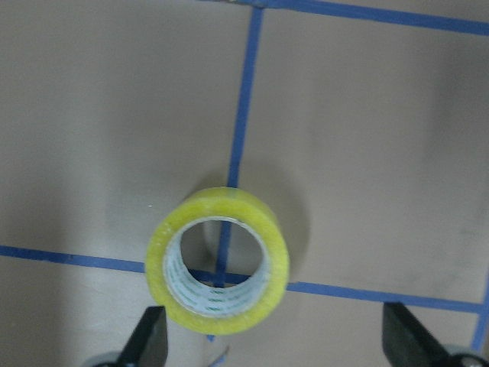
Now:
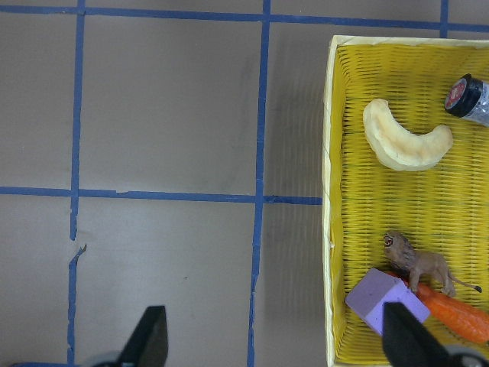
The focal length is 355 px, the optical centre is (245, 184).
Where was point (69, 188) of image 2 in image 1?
[212, 271]
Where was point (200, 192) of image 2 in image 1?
[402, 292]
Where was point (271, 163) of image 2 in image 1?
out of view
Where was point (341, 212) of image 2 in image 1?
out of view
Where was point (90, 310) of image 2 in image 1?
out of view
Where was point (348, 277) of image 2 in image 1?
out of view
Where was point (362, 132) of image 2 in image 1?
out of view
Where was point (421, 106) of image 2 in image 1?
out of view
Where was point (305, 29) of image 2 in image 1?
out of view
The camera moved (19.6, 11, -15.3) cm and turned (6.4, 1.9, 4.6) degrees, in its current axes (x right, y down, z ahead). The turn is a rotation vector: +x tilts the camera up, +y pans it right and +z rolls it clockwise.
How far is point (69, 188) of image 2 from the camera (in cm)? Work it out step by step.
Match in image 1: (212, 271)
Lens distortion: small
With the camera's turn undone = (212, 271) rotated by (-6.4, -1.9, -4.6) degrees = (208, 318)
Parallax in x = 208 - 69 = 139 px
Pixels from centre = 208 - 245 = -37 px
Depth = (focal length · move right - pixels from centre · move ahead) / parallax = (355 · 19.6 - (-37) · (-15.3)) / 139 = (6958 - 566.1) / 139 = 6391.9 / 139 = 46.0 cm
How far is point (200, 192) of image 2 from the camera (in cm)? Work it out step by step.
Match in image 1: (402, 292)
Lens distortion: small
With the camera's turn undone = (402, 292) rotated by (-6.4, -1.9, -4.6) degrees = (404, 322)
Parallax in x = 404 - 200 = 204 px
Pixels from centre = 404 - 245 = 159 px
Depth = (focal length · move right - pixels from centre · move ahead) / parallax = (355 · 19.6 - 159 · (-15.3)) / 204 = (6958 - (-2432.7)) / 204 = 9390.7 / 204 = 46.0 cm
